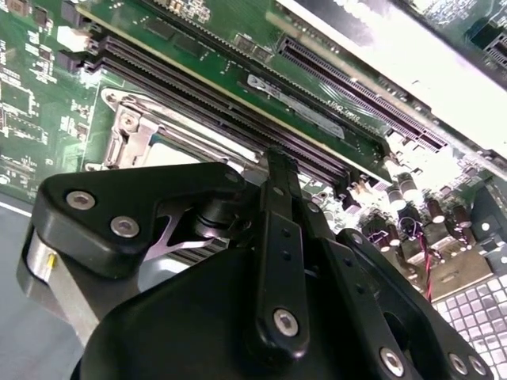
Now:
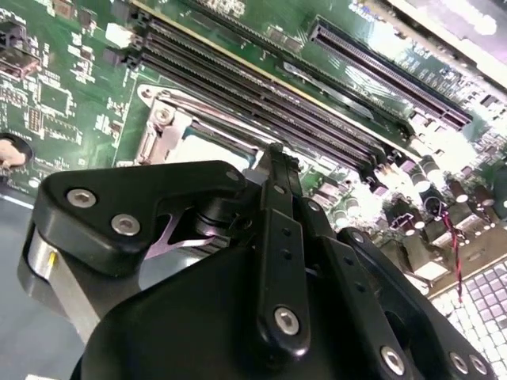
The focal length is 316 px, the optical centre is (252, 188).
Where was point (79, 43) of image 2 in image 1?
[37, 41]
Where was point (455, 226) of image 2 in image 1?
[430, 245]
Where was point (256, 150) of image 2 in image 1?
[226, 160]
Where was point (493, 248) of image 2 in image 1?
[467, 272]
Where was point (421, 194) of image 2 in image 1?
[397, 211]
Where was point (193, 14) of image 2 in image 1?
[150, 20]
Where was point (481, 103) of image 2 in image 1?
hidden
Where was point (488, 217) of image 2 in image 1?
[465, 238]
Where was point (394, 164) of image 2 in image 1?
[367, 183]
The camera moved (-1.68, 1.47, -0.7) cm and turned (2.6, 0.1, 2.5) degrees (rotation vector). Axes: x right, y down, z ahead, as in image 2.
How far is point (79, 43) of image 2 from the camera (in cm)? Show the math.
Same point in image 1: (37, 41)
Lens distortion: small
Without the rotation = (37, 41) rotated by (-2.6, -0.1, -2.5) degrees = (35, 67)
Shift in x = 35 − 79 = -44 px
Pixels from centre = 35 − 252 = -217 px
Depth = (focal length × move right − pixels from centre × move ahead) / shift = (316 × (-1.68) − (-217) × (-0.7)) / (-44) = (-530.88 − 151.9) / (-44) = -682.78 / (-44) = 15.5 cm
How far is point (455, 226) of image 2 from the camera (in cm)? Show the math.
Same point in image 1: (430, 245)
Lens distortion: small
Without the rotation = (430, 245) rotated by (-2.6, -0.1, -2.5) degrees = (433, 252)
Shift in y = 252 − 226 = 26 px
Pixels from centre = 252 − 188 = 64 px
Depth = (focal length × move down − pixels from centre × move ahead) / shift = (316 × 1.47 − 64 × (-0.7)) / 26 = (464.52 − (-44.8)) / 26 = 509.32 / 26 = 19.6 cm
